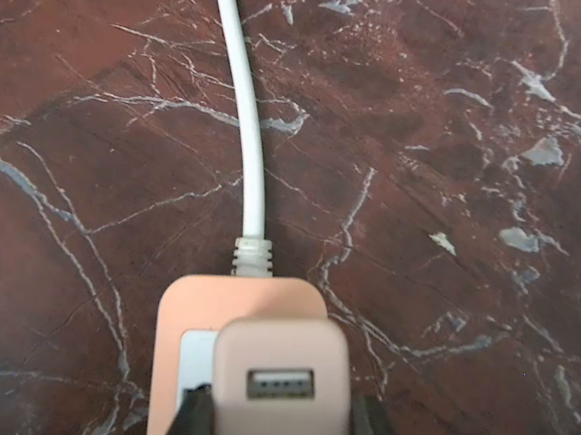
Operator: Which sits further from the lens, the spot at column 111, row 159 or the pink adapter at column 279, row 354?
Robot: spot at column 111, row 159
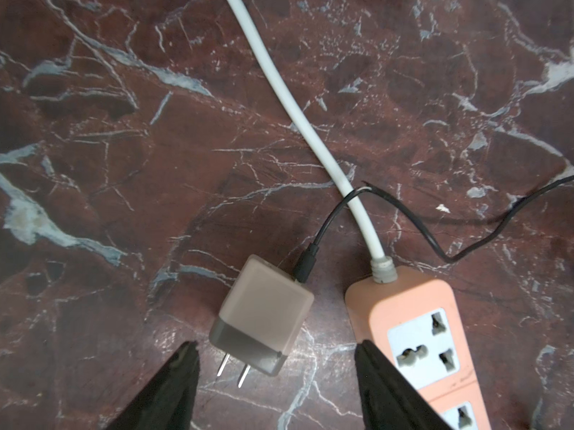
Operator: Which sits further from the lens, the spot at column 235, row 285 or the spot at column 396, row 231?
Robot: spot at column 396, row 231
